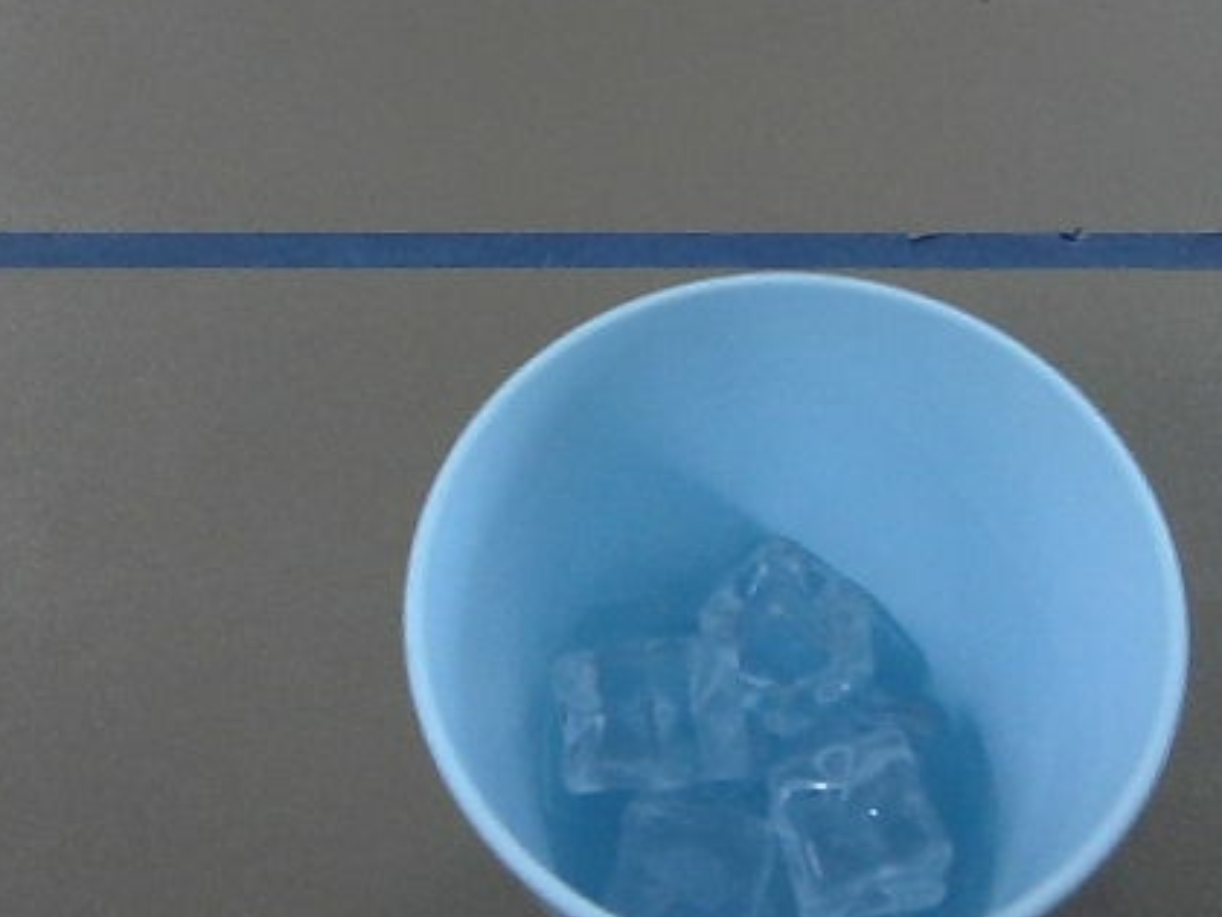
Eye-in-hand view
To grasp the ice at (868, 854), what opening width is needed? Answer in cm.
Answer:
2.0 centimeters
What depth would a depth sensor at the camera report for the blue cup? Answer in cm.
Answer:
17.2 centimeters
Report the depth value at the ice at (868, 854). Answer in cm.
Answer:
16.9 centimeters
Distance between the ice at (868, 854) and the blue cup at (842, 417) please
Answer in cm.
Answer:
5.4 centimeters
